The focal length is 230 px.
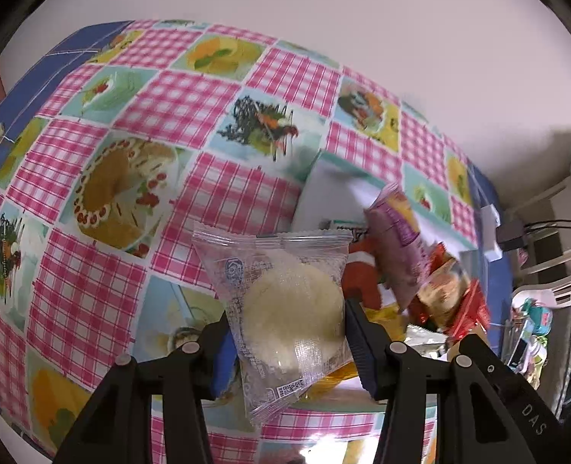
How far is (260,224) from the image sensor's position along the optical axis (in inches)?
8.24

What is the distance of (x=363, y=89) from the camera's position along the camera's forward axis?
32.6 centimetres

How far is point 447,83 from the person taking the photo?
0.297 meters

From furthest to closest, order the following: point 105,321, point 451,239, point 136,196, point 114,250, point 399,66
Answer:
point 399,66 → point 451,239 → point 136,196 → point 114,250 → point 105,321

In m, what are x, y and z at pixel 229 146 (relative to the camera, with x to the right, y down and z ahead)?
(-0.058, -0.088, 0.226)

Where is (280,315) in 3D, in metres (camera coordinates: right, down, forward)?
(-0.002, 0.035, 0.094)

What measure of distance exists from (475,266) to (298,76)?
392 mm

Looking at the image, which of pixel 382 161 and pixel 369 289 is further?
pixel 382 161

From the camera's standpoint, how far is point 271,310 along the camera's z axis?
0.094 m

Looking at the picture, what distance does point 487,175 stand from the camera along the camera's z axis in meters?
0.444

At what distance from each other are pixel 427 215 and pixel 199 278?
270mm

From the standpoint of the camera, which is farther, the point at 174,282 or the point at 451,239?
the point at 451,239

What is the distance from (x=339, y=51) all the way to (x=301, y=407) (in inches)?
19.51

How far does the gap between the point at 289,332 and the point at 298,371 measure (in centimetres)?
1.9

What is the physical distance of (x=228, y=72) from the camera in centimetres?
26.2

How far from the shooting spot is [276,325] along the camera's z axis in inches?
3.69

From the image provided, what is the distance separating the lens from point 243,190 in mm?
215

